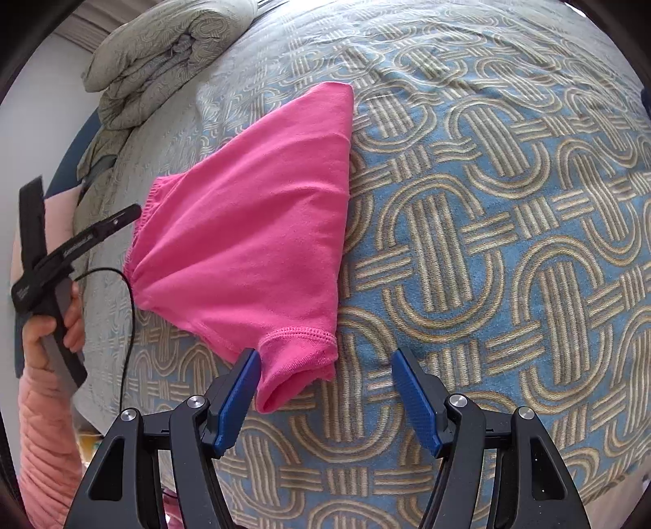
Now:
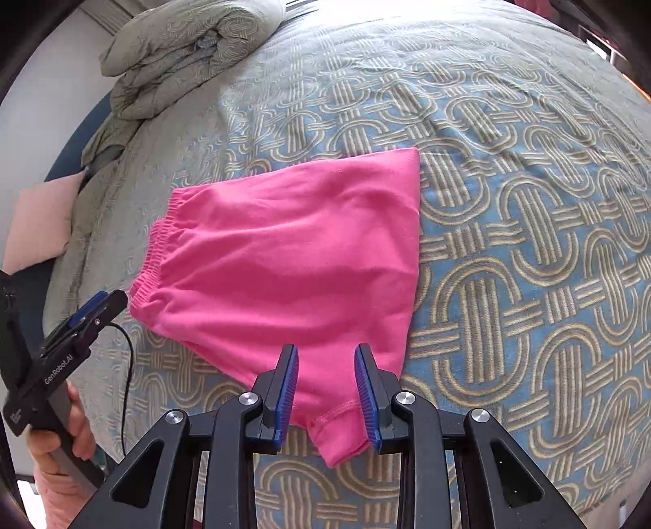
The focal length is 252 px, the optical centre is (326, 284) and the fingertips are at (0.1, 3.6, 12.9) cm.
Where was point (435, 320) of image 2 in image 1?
[381, 245]
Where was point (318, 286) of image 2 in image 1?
[258, 226]
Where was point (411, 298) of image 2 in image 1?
[341, 218]
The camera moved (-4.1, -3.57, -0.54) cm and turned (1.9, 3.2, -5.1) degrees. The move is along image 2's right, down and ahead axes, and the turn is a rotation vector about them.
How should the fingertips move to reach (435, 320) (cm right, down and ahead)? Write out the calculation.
Match in image 1: (381, 245)
Lens distortion: too large to triangulate
Depth by eye ≈ 13.9 cm
Right of the camera ≈ 6.5 cm
Down from the camera ≈ 2.1 cm
Offset = (right, down, depth) - fingertips = (6.5, 2.1, 13.9) - (0.1, 3.6, 12.9) = (6.4, -1.5, 1.0) cm
Between the fingers? no
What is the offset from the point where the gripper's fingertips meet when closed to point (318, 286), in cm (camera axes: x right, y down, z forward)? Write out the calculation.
Match in image 1: (258, 226)
Lens distortion: small
Without the rotation = (258, 226) rotated by (-1.9, -3.2, 5.1) degrees = (248, 227)
Parallax in x = 248 - 318 = -70 px
Pixels from centre = 248 - 326 = -78 px
Depth = (focal length * move right - pixels from centre * move ahead) / parallax = (252 * (-4.1) - (-78) * (-0.54)) / (-70) = (-1033.2 - 42.12) / (-70) = -1075.32 / (-70) = 15.4 cm
Right of the camera = (x - centre x) * depth / focal length = (318 - 326) * 15.4 / 252 = -0.5 cm
Down from the camera = (y - centre y) * depth / focal length = (286 - 284) * 15.4 / 252 = 0.1 cm
Offset = (right, down, depth) - fingertips = (-0.5, 0.1, 15.4) - (0.1, 3.6, 12.9) = (-0.6, -3.5, 2.5) cm
Between the fingers? no
